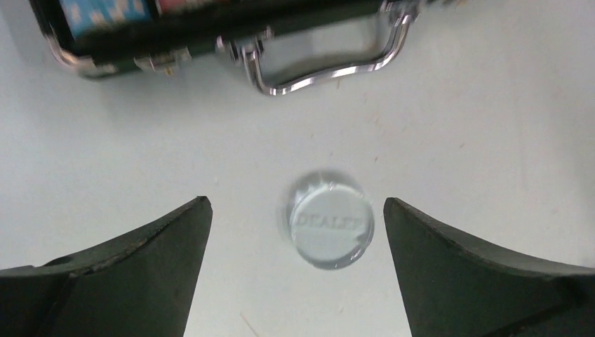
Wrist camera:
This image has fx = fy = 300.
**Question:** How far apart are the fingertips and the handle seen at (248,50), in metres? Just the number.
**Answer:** 0.093

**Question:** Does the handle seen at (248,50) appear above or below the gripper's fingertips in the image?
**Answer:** above

